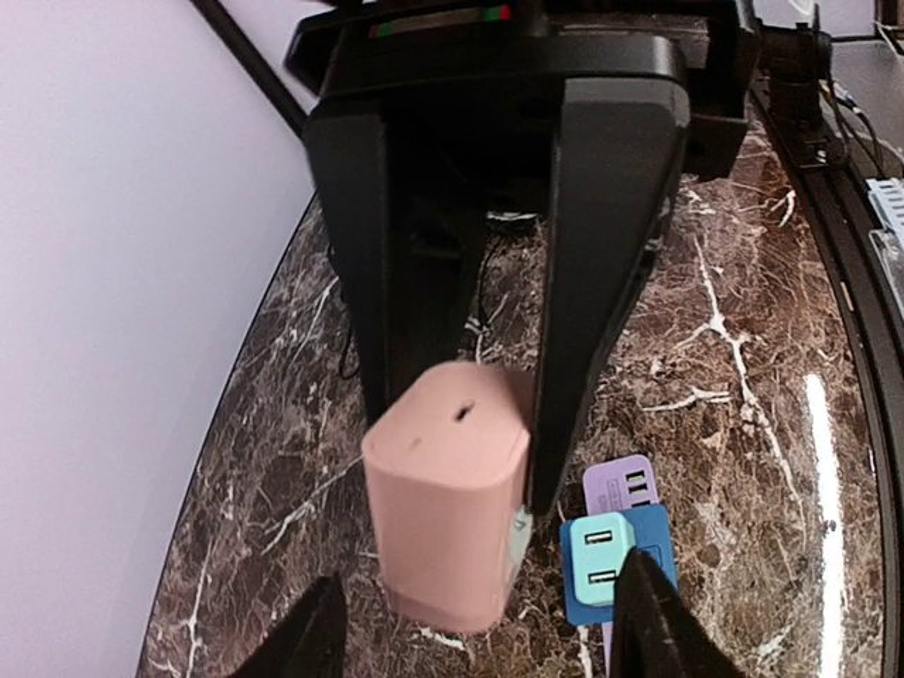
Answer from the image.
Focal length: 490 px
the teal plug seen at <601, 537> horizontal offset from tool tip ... 6.7 centimeters right
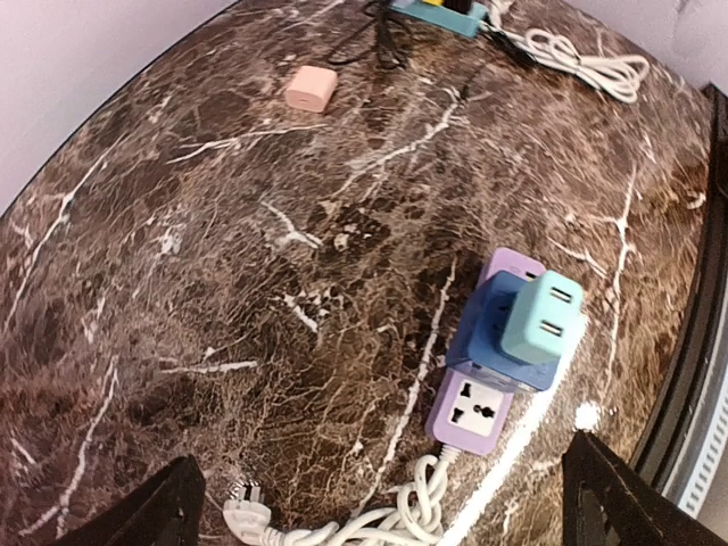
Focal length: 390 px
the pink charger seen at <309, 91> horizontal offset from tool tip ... 4.9 centimeters left
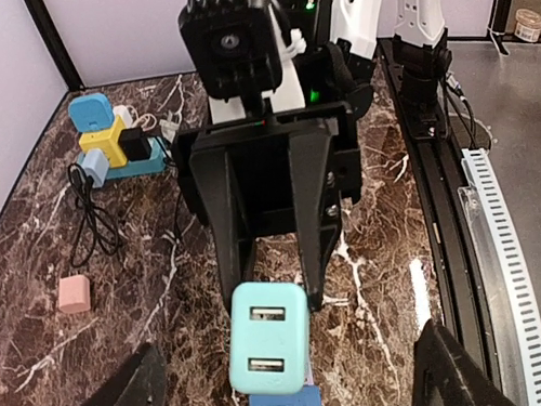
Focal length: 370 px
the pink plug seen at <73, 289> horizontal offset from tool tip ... 25.0 centimeters left
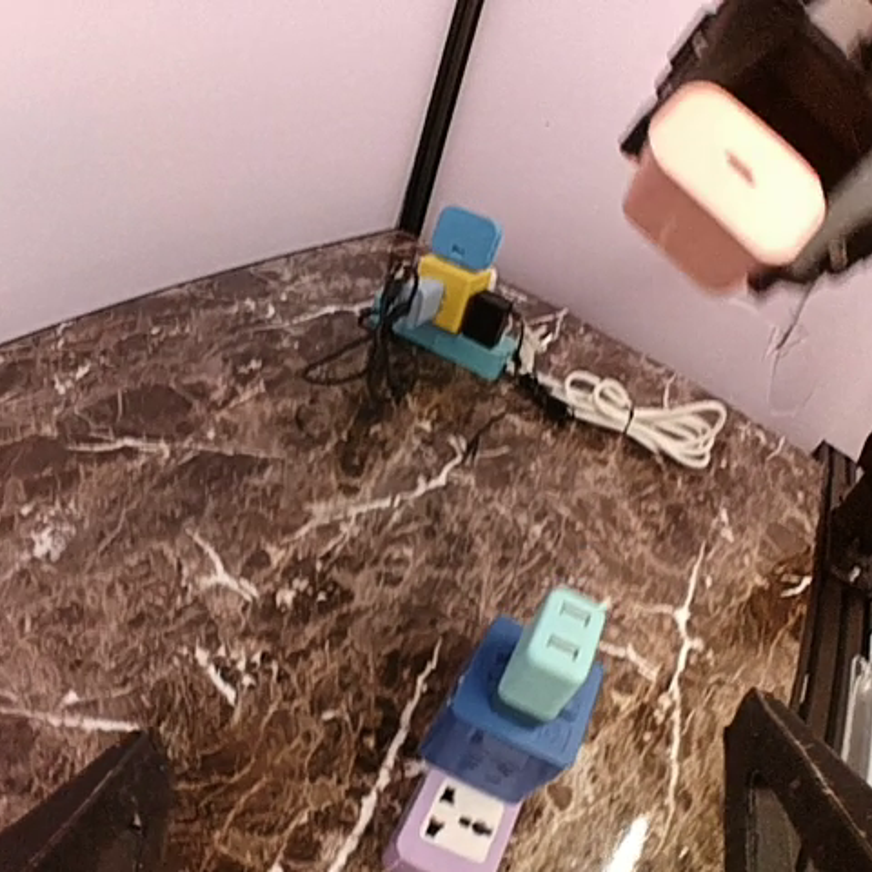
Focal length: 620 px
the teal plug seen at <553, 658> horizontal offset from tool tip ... 5.2 centimeters right
